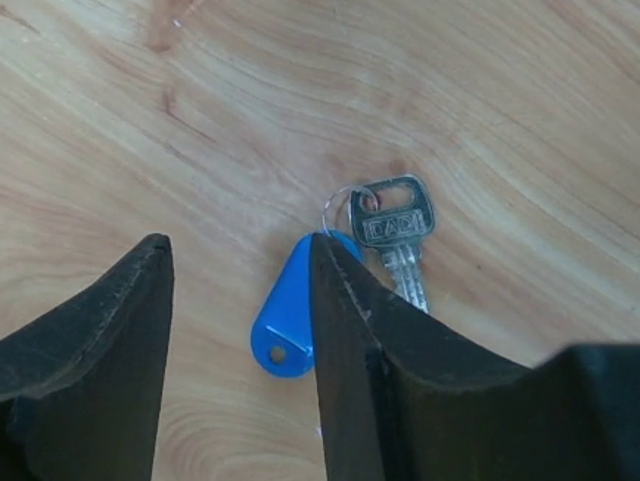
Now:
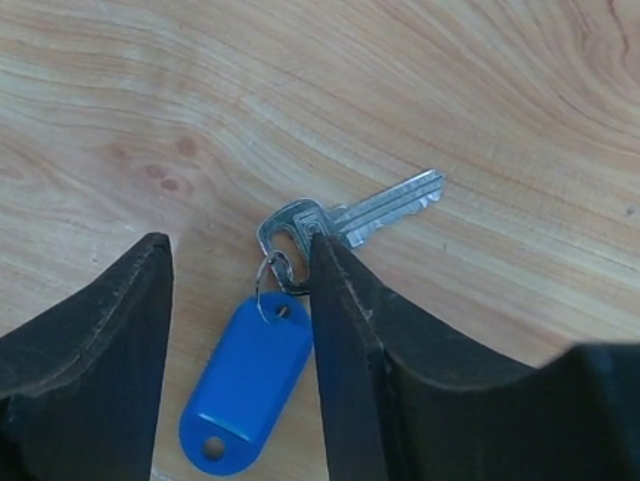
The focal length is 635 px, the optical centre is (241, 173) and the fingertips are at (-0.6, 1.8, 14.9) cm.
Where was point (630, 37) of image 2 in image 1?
out of view
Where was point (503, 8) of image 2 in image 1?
out of view
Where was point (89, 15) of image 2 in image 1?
[330, 37]
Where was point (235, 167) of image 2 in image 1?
[437, 193]
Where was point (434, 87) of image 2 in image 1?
out of view
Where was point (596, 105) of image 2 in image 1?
out of view
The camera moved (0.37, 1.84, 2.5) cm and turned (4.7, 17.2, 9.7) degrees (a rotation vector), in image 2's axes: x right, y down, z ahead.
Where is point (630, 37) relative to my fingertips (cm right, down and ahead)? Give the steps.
Same point in image 1: out of view, so can't triangulate
Depth by eye: about 17.9 cm
Right of the camera = (x - centre x) * depth / focal length = (630 - 241) * 17.9 / 635 = 11.0 cm
Down from the camera = (y - centre y) * depth / focal length = (37 - 173) * 17.9 / 635 = -3.8 cm
From the fingertips = (right, down, depth) - fingertips = (11.0, -3.8, 17.9) - (-0.6, 1.8, 14.9) = (11.6, -5.6, 3.0) cm
Between the fingers? no
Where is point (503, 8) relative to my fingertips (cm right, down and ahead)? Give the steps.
Same point in image 1: out of view, so can't triangulate
Depth by eye: about 18.0 cm
Right of the camera = (x - centre x) * depth / focal length = (503 - 241) * 18.0 / 635 = 7.4 cm
Down from the camera = (y - centre y) * depth / focal length = (8 - 173) * 18.0 / 635 = -4.7 cm
From the fingertips = (right, down, depth) - fingertips = (7.4, -4.7, 18.0) - (-0.6, 1.8, 14.9) = (8.0, -6.5, 3.1) cm
Between the fingers? no
